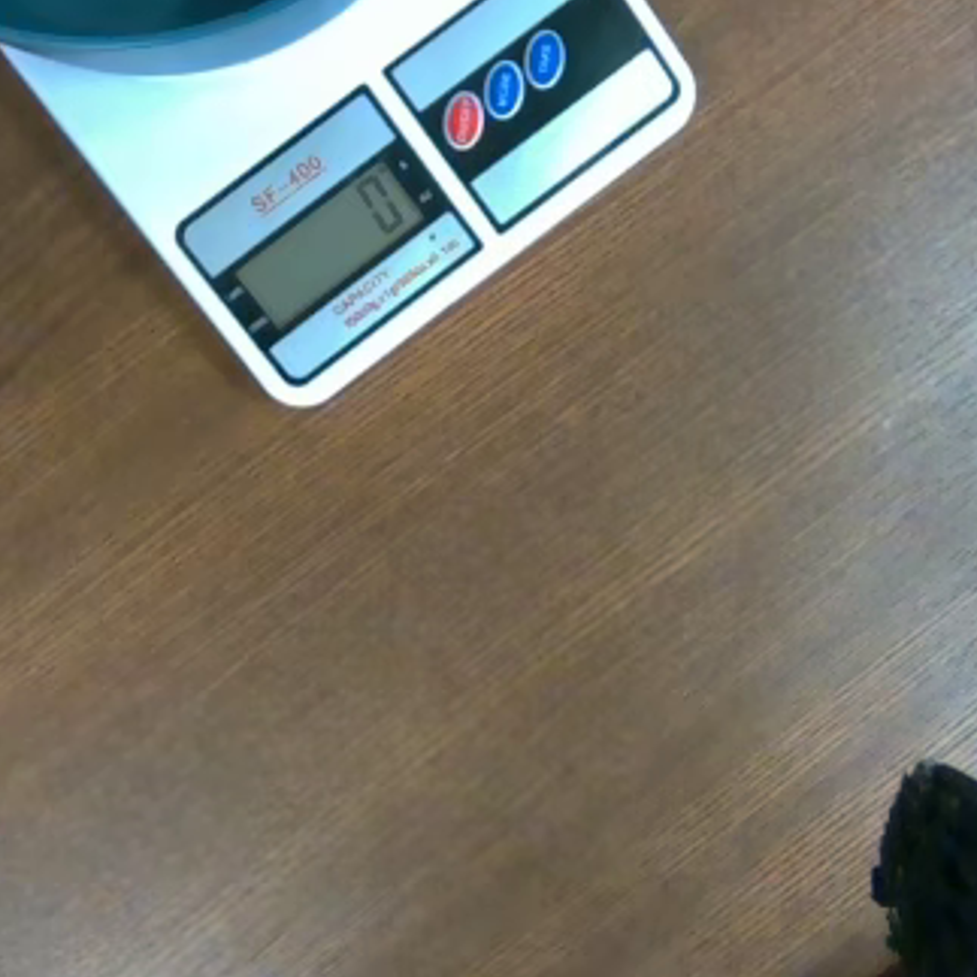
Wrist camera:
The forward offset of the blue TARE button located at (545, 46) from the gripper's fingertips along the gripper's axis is 22.9 centimetres.
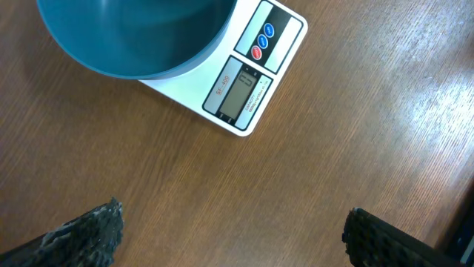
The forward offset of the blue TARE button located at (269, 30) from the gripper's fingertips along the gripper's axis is 22.2 centimetres.
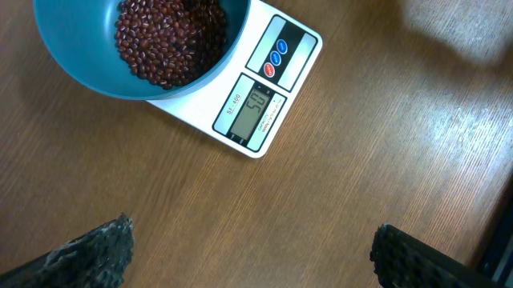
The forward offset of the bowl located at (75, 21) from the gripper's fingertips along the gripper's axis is 18.0 centimetres.
